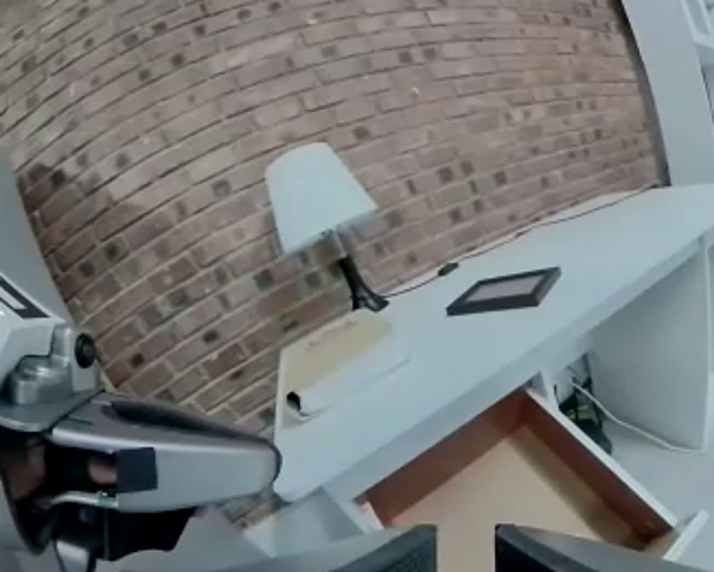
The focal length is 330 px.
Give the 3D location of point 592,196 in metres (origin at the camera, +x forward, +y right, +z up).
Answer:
(1.040, 0.834, 0.382)

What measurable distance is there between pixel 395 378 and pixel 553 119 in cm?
109.4

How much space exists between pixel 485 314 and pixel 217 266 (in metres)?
0.632

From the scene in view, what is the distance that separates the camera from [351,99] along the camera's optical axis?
0.855 metres

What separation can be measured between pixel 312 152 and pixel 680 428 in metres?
1.193

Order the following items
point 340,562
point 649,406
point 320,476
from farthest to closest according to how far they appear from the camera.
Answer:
point 649,406 > point 320,476 > point 340,562

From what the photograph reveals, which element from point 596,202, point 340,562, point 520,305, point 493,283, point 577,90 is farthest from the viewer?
point 577,90

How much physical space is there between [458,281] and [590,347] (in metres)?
0.632

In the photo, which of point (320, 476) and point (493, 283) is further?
point (493, 283)

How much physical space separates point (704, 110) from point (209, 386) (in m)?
1.937

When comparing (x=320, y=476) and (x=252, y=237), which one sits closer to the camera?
(x=320, y=476)

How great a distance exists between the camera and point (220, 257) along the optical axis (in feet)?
2.676

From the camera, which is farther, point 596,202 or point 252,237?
point 596,202

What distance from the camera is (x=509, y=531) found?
7.5 centimetres

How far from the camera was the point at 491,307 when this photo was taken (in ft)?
1.415

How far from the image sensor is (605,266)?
1.324ft

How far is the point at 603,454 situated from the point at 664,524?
0.389 ft

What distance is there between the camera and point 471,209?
36.98 inches

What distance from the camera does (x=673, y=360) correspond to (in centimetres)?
59.0

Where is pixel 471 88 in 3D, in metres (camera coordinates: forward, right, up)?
(0.918, 0.297, 0.600)

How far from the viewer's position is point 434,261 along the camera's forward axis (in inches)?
36.37

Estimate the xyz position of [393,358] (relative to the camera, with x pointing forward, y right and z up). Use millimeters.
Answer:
(398, 41, -86)

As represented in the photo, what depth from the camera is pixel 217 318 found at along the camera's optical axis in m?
0.820
